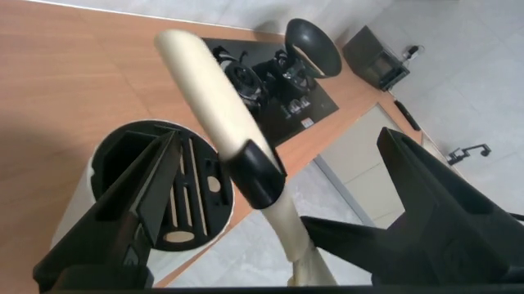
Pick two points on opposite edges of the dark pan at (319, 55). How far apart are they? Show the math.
True span ≈ 27.0 cm
Edges: (287, 25), (338, 73)
Span in pixels = √((338 - 287)² + (73 - 25)²) = 70 px
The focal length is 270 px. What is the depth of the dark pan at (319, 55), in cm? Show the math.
Depth = focal length · true span / span in pixels = 270 · 27.0 / 70 = 104.1 cm
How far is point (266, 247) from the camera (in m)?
1.572
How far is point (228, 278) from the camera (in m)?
1.330
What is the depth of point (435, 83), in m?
1.694
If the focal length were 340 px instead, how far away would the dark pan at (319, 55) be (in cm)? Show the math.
Depth = focal length · true span / span in pixels = 340 · 27.0 / 70 = 131.1 cm
